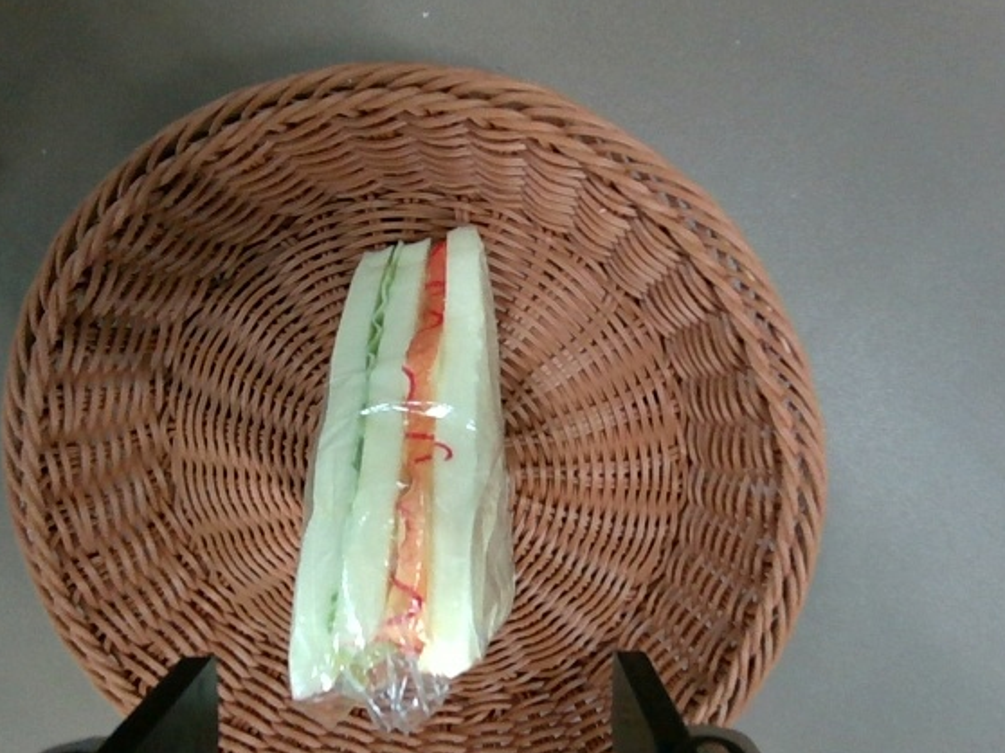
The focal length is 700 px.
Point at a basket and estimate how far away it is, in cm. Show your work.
Pixel: (690, 400)
Opposite edges: (2, 438), (823, 438)
Span in pixels = 823 − 2 = 821 px
True span ≈ 28.9 cm
Depth = focal length × true span ÷ span in pixels = 700 × 28.9 ÷ 821 = 24.6 cm
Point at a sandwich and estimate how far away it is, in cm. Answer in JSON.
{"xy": [406, 490], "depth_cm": 19.2}
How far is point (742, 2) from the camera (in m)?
0.254
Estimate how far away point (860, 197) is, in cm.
26.6
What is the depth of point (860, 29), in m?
0.254
